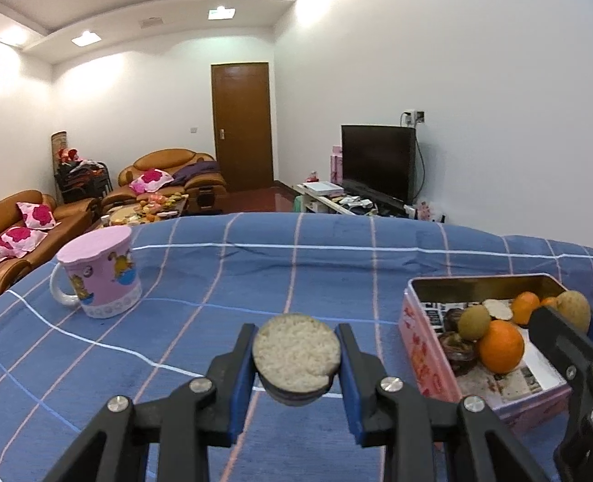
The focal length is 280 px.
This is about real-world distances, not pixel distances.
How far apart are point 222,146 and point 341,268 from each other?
4.208 m

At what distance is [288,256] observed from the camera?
0.321 meters

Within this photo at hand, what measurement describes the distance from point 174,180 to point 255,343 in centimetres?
353.3

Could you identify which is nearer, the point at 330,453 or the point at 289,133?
the point at 330,453

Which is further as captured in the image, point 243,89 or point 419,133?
point 243,89

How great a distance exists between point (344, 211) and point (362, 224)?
4.711ft

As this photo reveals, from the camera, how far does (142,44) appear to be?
302.3cm

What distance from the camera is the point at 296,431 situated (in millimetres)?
151

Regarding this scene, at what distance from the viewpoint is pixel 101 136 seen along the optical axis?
326.7cm

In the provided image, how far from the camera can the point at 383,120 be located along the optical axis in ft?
5.895

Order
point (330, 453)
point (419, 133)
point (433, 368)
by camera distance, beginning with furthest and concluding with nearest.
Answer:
point (419, 133) → point (433, 368) → point (330, 453)

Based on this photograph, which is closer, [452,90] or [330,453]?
[330,453]

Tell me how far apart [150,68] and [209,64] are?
3.047ft

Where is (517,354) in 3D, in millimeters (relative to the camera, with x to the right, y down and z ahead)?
(176, 85, 156)

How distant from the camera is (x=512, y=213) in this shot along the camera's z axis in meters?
0.986

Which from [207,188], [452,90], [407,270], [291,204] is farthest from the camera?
[291,204]

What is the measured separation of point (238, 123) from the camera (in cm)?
402.6

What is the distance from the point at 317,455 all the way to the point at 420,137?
171.7 cm

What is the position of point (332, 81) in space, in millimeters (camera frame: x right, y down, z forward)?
(343, -1534, 2355)

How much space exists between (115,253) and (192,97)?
424.9cm

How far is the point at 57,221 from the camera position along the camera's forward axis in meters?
2.251

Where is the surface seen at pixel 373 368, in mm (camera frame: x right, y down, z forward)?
(26, 42, 84)

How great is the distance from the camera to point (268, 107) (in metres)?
4.100
